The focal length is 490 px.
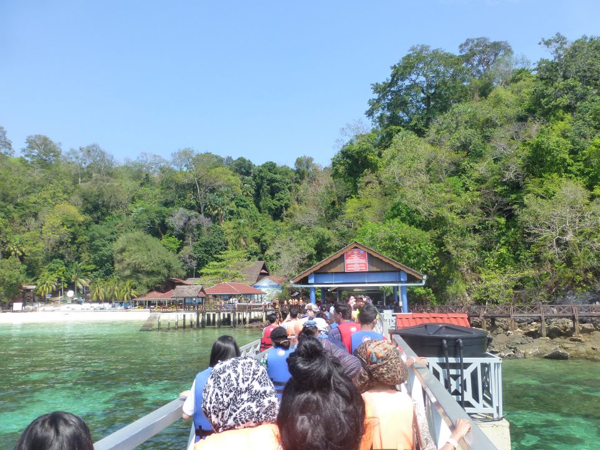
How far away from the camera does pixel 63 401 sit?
49.7 ft

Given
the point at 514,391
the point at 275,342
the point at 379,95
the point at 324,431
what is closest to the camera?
the point at 324,431

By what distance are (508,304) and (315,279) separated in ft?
40.6

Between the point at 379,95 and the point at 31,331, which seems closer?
the point at 31,331

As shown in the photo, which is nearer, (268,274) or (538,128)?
(538,128)

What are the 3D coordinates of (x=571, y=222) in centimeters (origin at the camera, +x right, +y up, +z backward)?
(1470, 12, -2662)

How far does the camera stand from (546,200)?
28678 millimetres

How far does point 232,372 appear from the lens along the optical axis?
283 cm

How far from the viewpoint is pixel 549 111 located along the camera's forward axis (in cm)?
3283

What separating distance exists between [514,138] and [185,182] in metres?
50.1

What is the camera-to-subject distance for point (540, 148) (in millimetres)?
29903

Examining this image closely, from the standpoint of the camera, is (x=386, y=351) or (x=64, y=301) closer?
(x=386, y=351)

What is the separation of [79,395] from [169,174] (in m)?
65.4

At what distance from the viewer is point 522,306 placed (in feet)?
85.2

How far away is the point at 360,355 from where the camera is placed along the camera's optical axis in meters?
2.92

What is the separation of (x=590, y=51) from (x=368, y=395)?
36.4 metres

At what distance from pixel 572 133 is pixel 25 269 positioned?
213 ft

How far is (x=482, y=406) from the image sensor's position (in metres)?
6.70

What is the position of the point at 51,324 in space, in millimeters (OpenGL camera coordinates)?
(-25258, -10101, -49700)

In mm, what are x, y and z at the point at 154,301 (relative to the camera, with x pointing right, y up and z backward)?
(-18772, -9832, -63027)

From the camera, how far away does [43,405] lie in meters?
14.7

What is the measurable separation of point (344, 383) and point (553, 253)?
28521 mm

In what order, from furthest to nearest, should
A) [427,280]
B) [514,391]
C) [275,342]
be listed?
[427,280] → [514,391] → [275,342]
